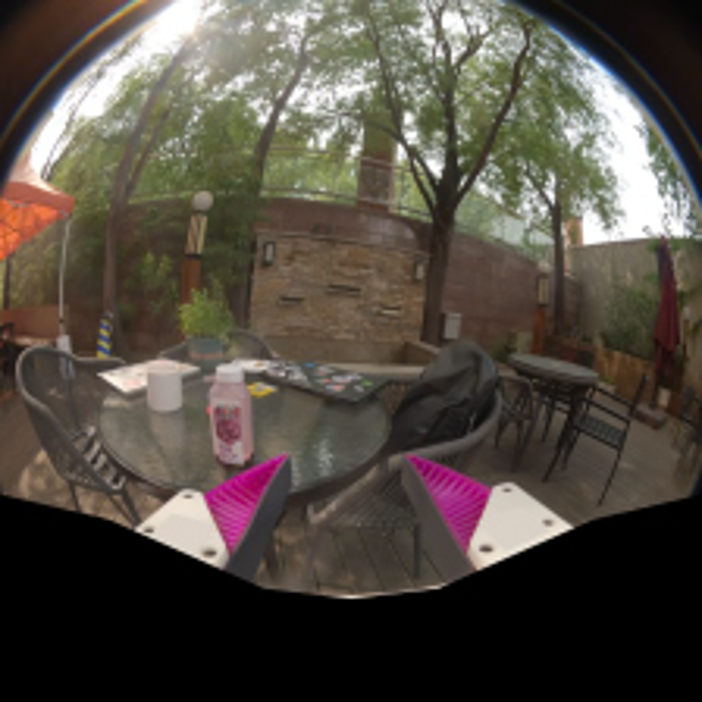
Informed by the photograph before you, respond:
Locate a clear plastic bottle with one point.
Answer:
[230, 412]

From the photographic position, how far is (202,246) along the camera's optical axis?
2.403 m

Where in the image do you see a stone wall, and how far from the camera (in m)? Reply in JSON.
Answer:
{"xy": [340, 283], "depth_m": 3.553}

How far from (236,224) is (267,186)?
2.791 ft

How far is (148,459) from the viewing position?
12.63 inches

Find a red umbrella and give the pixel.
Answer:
(26,220)

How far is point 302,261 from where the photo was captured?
10.990 ft

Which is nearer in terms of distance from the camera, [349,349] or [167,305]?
[167,305]

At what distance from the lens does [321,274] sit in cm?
345.7

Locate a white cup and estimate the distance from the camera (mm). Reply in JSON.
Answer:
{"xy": [167, 387], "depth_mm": 493}

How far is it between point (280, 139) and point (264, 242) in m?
1.672

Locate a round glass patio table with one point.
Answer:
(299, 421)

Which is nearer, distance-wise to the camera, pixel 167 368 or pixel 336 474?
pixel 336 474

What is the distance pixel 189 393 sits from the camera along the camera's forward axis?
627 millimetres

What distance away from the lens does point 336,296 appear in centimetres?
357.4

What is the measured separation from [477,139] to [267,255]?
3.680m

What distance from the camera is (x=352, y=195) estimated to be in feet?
11.272

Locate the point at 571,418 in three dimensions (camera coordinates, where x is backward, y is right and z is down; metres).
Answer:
(-1.324, 1.458, 0.458)

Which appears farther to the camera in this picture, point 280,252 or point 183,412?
point 280,252

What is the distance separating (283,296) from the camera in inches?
132.24

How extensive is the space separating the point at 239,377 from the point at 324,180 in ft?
12.317

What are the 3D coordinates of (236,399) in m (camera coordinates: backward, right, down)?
(-0.380, -0.174, 0.075)
